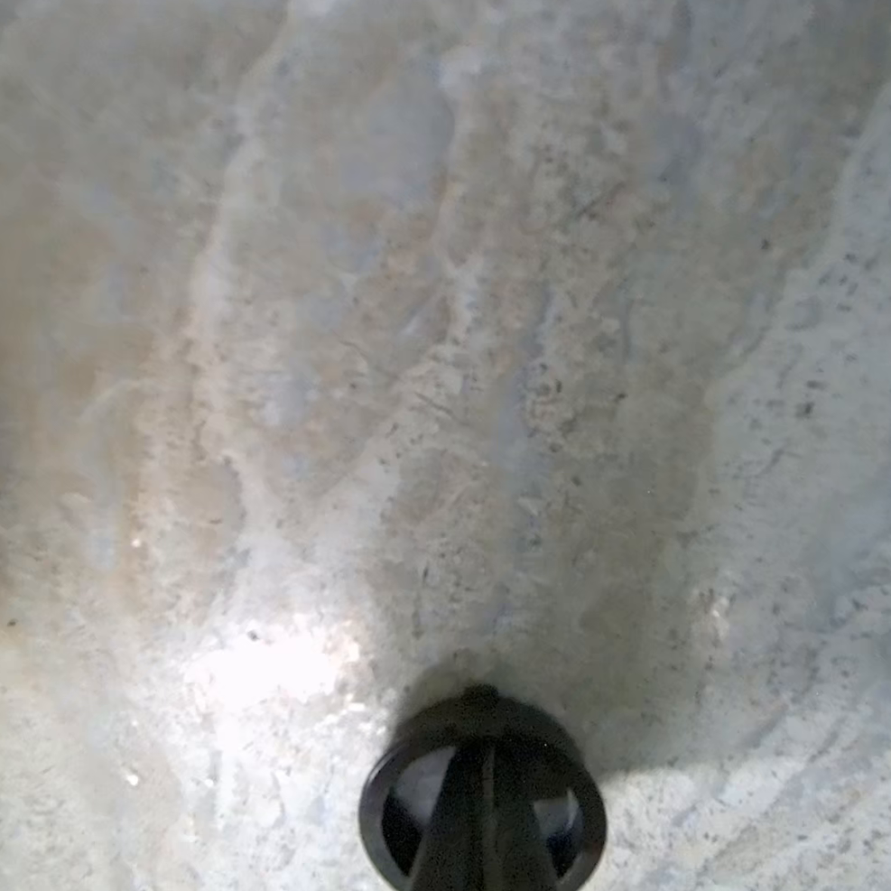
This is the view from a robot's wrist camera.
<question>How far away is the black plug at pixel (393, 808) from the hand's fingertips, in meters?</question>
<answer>Around 0.014 m to the black plug at pixel (393, 808).</answer>
